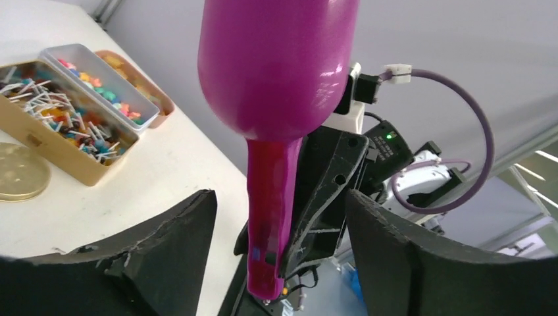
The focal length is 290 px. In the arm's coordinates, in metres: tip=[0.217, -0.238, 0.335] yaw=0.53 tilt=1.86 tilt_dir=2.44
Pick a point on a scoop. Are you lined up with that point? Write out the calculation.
Scoop: pixel (276, 43)
Going straight down, the gripper lands at: (279, 196)
Error right in the picture ≈ -0.056 m
Error up in the picture ≈ -0.023 m, after correcting for the viewing angle (in raw pixels, the point is above the landing spot)
Picture right, in the arm's axes = (cos(yaw), sin(yaw)) = (cos(0.53), sin(0.53)) = (0.863, 0.506)
Picture up, in the arm's axes = (-sin(yaw), cos(yaw)) = (-0.506, 0.863)
Move = error right * picture right + error up * picture up = -0.056 * (0.863, 0.506) + (-0.023) * (-0.506, 0.863) = (-0.037, -0.048) m
Goal = tip + move = (0.217, -0.238) + (-0.037, -0.048) = (0.180, -0.286) m
Distance to move = sqrt((-0.037)^2 + (-0.048)^2) = 0.061 m
Lined up (within 0.02 m)? 0.061 >= 0.02, so no
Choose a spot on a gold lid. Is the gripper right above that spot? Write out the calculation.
Gold lid: pixel (24, 168)
Going straight down, the gripper lands at: (279, 196)
Error right in the picture ≈ -0.165 m
Error up in the picture ≈ 0.193 m
Picture right, in the arm's axes = (cos(yaw), sin(yaw)) = (cos(0.53), sin(0.53)) = (0.863, 0.506)
Picture up, in the arm's axes = (-sin(yaw), cos(yaw)) = (-0.506, 0.863)
Move = error right * picture right + error up * picture up = -0.165 * (0.863, 0.506) + 0.193 * (-0.506, 0.863) = (-0.240, 0.083) m
Goal = tip + move = (0.217, -0.238) + (-0.240, 0.083) = (-0.023, -0.155) m
Distance to move = sqrt((-0.240)^2 + 0.083^2) = 0.254 m
Lined up (within 0.02 m)? 0.254 >= 0.02, so no
